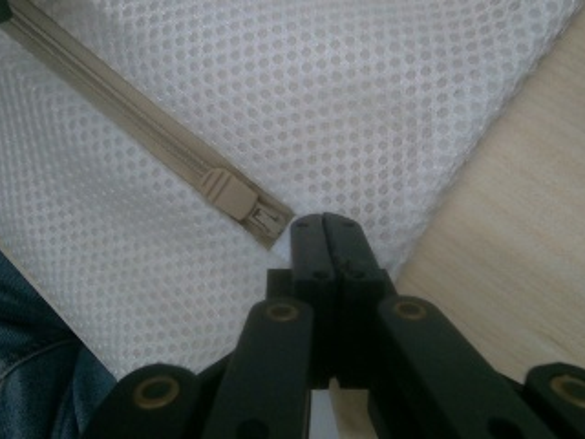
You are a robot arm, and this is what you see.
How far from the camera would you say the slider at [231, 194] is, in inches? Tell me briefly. Along the camera's viewing axis, the slider at [231, 194] is 4.7 inches out.
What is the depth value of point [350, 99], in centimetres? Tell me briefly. In this image, the depth of point [350, 99] is roughly 11.4 centimetres.
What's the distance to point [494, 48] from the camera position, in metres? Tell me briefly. In camera coordinates, point [494, 48] has a depth of 0.107 metres.
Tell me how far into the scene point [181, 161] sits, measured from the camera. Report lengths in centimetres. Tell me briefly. The z-distance from the camera to point [181, 161] is 12.5 centimetres.
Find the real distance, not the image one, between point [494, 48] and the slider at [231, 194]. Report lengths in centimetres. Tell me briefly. Straight-line distance, point [494, 48] to the slider at [231, 194]: 8.3 centimetres.
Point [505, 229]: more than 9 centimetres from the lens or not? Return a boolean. true
